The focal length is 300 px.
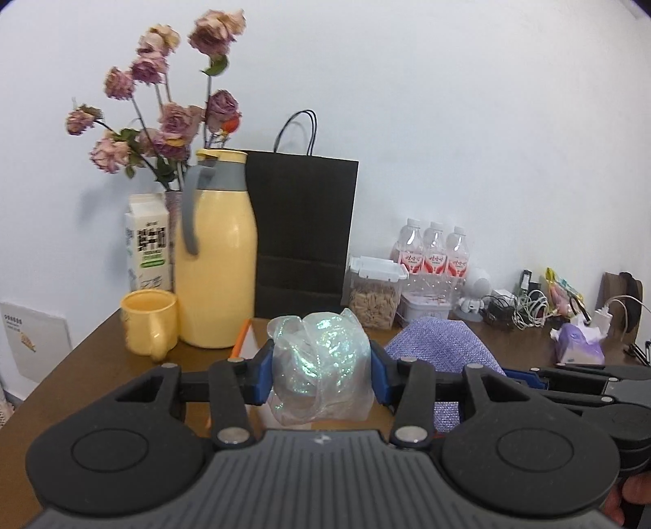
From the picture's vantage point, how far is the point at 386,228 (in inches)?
27.13

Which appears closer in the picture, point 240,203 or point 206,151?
point 206,151

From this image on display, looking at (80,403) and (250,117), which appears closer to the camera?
(80,403)

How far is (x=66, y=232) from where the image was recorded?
61.2 cm

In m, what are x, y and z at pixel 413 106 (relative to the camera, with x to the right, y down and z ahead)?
(0.211, -0.385, 0.612)

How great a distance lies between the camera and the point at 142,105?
553mm

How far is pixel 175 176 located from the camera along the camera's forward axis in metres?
0.51

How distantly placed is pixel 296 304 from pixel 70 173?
0.71m

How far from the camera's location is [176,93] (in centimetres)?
55.6

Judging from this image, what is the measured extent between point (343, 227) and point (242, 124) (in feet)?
1.07

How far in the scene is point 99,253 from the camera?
0.64 m

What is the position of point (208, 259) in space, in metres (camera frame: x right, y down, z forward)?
(-0.166, -0.019, 0.419)

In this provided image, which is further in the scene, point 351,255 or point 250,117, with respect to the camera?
point 351,255

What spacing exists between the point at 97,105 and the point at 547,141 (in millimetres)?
1251

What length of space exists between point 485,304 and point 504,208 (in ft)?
0.87

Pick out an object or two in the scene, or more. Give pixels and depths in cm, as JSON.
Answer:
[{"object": "brown wooden table", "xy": [94, 358], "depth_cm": 35.4}, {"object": "plain white wall", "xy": [448, 102], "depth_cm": 61.2}]

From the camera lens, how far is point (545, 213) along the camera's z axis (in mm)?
711

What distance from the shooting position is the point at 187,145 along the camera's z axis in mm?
438
